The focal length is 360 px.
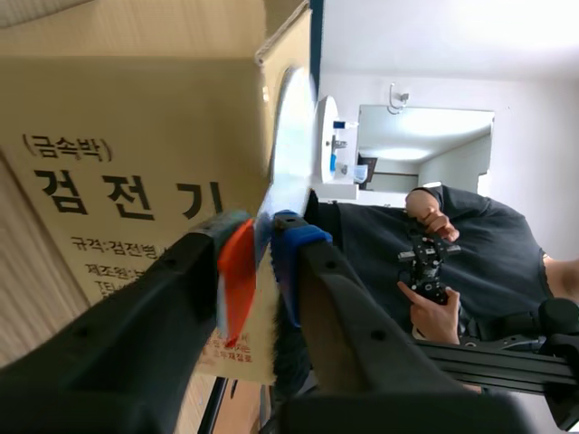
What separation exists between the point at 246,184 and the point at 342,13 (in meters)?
2.02

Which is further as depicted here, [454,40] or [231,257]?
[454,40]

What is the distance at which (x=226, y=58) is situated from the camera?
0.289 ft

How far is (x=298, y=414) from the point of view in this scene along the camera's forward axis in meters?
0.04

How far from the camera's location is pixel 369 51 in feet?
7.16

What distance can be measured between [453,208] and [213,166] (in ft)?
3.41

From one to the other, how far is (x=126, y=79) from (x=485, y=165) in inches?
105.70

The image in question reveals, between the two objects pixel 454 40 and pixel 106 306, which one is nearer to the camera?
pixel 106 306

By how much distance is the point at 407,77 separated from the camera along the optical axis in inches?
95.89

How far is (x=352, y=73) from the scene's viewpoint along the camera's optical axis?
2.50 m

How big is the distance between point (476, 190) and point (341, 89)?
3.900 feet

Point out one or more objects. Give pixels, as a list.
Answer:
- disc (291, 146)

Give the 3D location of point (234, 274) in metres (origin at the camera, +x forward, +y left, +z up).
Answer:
(0.095, 0.016, -0.016)

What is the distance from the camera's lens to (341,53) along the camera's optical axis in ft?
7.39

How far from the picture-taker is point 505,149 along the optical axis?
2337mm

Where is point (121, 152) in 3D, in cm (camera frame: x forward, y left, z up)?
(11.0, 5.4, 2.0)

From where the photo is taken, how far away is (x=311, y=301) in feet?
0.28

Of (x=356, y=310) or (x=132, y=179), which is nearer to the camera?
(x=356, y=310)
